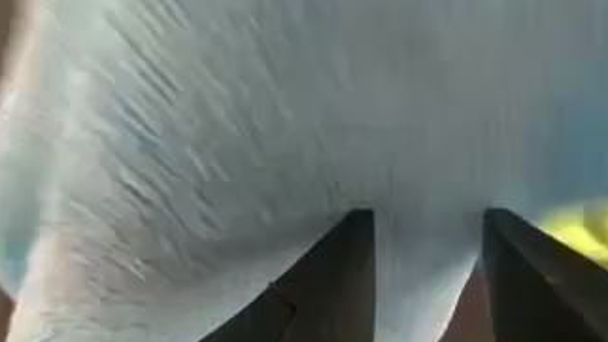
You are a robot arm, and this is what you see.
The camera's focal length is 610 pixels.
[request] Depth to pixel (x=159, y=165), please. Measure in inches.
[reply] 4.1 inches.
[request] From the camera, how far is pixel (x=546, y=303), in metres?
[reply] 0.074 metres.
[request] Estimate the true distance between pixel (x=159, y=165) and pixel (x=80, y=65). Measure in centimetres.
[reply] 2.0 centimetres.
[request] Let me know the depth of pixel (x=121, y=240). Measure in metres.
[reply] 0.115 metres.
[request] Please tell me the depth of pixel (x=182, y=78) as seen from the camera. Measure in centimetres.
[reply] 9.7 centimetres.
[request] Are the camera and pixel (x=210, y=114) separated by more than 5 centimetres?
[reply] Yes.
